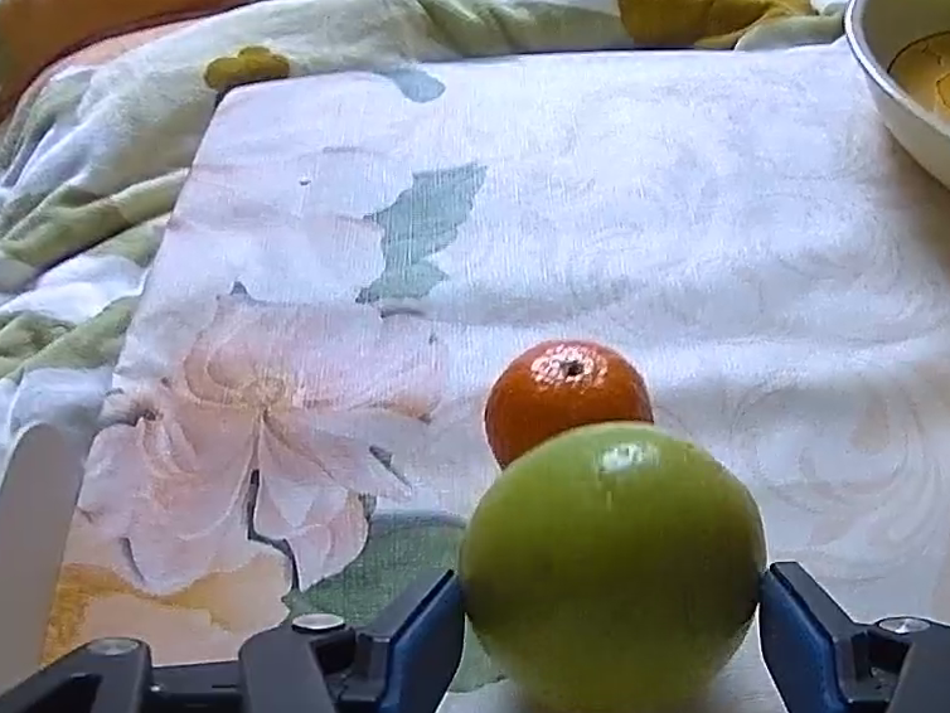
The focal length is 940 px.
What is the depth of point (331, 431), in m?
0.220
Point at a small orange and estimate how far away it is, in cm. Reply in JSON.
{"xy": [566, 399], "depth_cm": 19.1}
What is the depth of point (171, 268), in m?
0.255
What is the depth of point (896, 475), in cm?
21.5
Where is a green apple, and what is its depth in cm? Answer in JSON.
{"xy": [610, 570], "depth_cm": 13.1}
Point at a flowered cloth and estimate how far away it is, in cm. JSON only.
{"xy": [614, 198], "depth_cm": 28.6}
